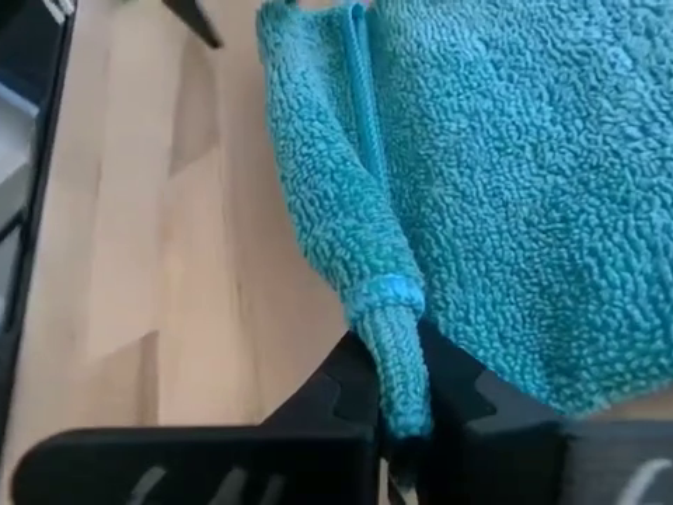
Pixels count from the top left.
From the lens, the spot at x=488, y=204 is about 13 centimeters away.
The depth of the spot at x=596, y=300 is 11 centimeters.
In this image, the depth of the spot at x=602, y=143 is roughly 12 centimeters.
